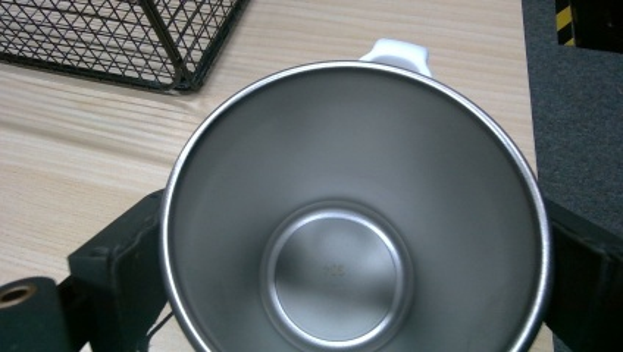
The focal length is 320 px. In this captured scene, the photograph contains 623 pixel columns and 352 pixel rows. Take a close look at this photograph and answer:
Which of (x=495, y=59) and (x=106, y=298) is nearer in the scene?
(x=106, y=298)

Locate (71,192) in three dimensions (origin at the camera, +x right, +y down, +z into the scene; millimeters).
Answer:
(-144, 10, 190)

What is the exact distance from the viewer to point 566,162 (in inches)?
35.10

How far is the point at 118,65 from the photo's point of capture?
231 millimetres

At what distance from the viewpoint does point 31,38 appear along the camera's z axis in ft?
0.799

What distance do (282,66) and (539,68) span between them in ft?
3.800

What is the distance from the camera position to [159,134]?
0.207 meters

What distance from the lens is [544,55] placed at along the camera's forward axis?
3.510 ft

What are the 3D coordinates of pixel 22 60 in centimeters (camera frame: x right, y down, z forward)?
(-21.4, -8.5, 23.6)

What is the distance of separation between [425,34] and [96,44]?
250 mm

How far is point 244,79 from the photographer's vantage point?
0.225 m

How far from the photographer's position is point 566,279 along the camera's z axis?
0.064 m

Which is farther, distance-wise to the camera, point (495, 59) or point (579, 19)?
point (579, 19)

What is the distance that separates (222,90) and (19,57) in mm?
158

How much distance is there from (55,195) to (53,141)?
42mm

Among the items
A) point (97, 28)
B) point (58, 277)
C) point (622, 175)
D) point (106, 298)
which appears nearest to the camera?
point (106, 298)

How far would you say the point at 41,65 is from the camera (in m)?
0.233
